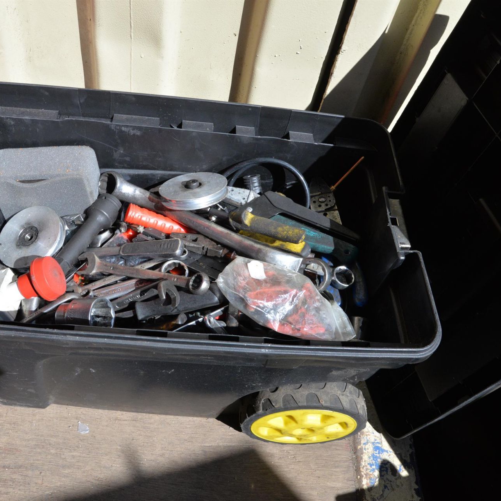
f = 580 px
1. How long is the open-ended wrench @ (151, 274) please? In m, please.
Along its longest axis, the open-ended wrench @ (151, 274) measures 0.157 m.
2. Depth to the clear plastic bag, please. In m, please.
The estimated depth of the clear plastic bag from the camera is 0.665 m.
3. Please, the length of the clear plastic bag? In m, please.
The estimate for the length of the clear plastic bag is 0.168 m.
